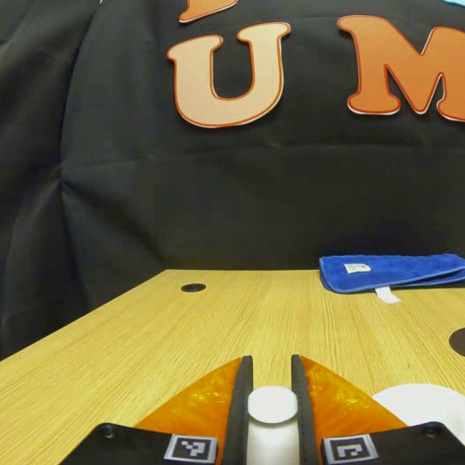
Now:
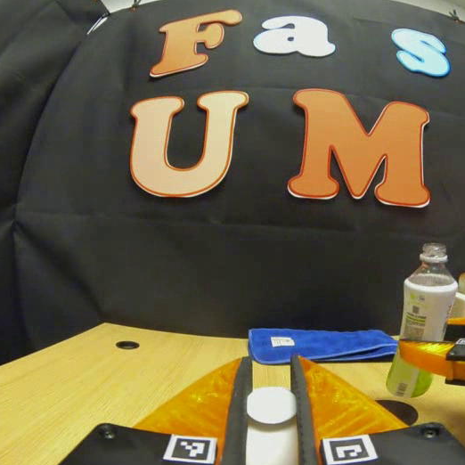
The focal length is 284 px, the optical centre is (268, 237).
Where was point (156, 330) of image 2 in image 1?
[222, 269]
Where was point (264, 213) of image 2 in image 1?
[325, 134]
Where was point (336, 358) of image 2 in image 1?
[414, 283]
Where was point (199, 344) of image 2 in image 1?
[269, 279]
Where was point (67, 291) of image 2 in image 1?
[124, 242]
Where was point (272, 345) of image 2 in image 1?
[347, 271]
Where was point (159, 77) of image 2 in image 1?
[190, 22]
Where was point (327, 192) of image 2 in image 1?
[389, 108]
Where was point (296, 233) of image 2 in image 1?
[362, 154]
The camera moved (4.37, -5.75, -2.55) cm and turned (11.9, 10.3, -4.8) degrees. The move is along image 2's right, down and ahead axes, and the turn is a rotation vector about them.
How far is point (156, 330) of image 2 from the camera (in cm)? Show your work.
Same point in image 1: (222, 269)
Lens distortion: too large to triangulate
Depth ≈ 68.0 cm
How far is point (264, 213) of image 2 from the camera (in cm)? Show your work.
Same point in image 1: (325, 134)
Lens distortion: too large to triangulate
Depth ≈ 64.9 cm
